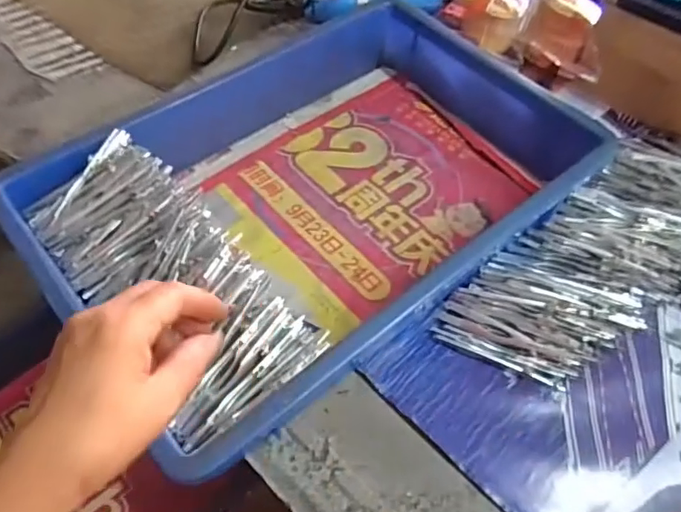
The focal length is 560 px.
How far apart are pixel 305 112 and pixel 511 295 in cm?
28.5

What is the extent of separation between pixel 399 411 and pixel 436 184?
0.745 ft

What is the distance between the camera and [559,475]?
37.9 centimetres

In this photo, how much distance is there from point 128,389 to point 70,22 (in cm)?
58.8

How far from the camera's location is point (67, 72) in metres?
0.63

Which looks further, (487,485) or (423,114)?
(423,114)

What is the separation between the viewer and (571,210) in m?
0.50

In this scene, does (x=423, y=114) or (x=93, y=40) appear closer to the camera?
(x=423, y=114)

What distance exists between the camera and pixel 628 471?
384 mm

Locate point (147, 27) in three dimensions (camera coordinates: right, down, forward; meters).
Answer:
(-0.228, -0.270, 0.669)

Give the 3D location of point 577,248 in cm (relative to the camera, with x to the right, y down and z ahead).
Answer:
(20.2, -0.6, 47.6)

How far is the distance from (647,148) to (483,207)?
20.2cm

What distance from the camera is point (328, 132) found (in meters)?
0.57

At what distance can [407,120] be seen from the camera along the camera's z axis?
586mm

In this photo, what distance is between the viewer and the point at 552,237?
1.592 feet

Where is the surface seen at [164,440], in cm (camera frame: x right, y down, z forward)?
(-10.1, 10.6, 31.5)

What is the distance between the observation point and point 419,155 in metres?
0.55

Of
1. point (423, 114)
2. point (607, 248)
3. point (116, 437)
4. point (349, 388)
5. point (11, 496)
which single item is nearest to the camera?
point (11, 496)

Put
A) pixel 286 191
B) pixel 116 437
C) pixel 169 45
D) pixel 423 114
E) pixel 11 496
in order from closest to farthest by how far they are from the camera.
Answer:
pixel 11 496 < pixel 116 437 < pixel 286 191 < pixel 423 114 < pixel 169 45

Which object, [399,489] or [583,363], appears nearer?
[399,489]

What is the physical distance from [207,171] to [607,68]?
0.43 meters

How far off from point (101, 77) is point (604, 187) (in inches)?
21.40

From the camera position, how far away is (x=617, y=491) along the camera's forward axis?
0.37 metres
